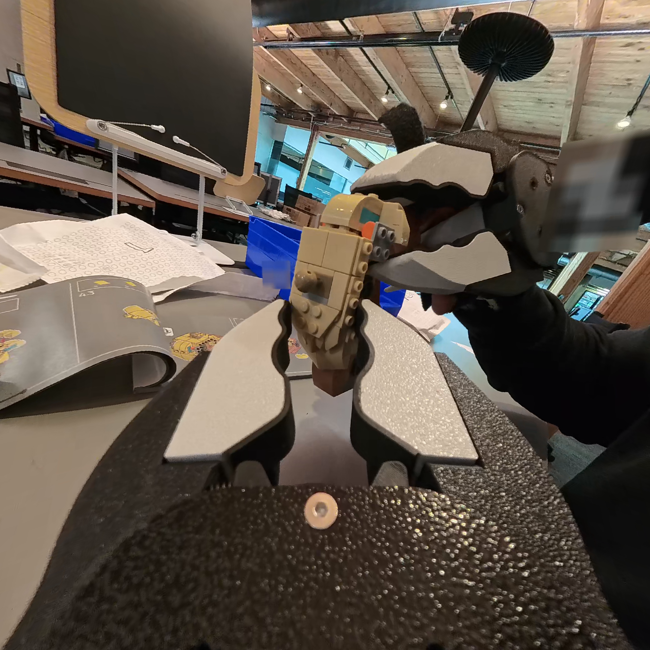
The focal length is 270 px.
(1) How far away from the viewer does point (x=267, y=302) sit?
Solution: 45.3 cm
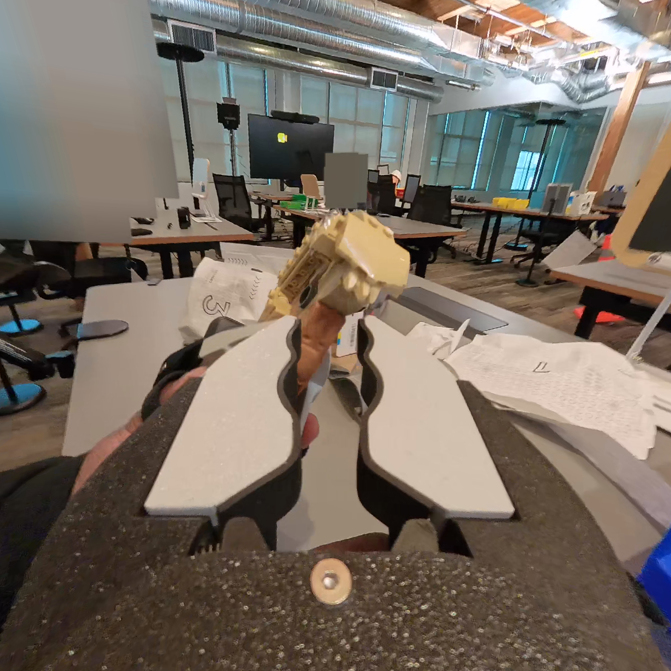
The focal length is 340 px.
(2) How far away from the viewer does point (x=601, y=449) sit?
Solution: 32.7 cm
